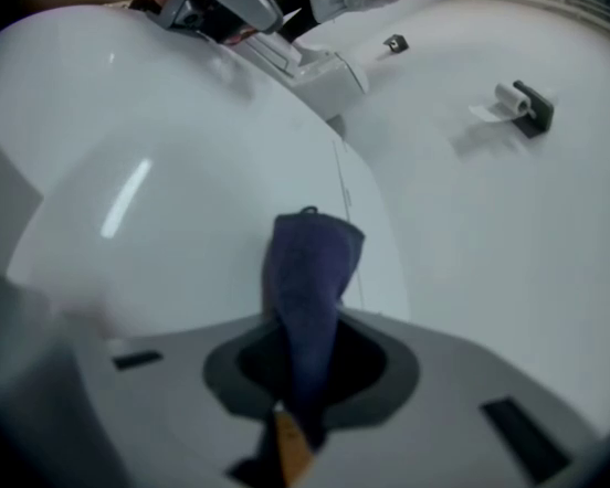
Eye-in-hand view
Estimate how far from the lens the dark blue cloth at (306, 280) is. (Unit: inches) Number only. 3.5
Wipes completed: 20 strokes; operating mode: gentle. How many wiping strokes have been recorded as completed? 20 strokes
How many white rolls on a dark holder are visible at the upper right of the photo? There is one white roll visible.
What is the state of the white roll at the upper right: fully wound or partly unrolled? Partly unrolled
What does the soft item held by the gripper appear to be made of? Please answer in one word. Fabric
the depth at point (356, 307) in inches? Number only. 6.9
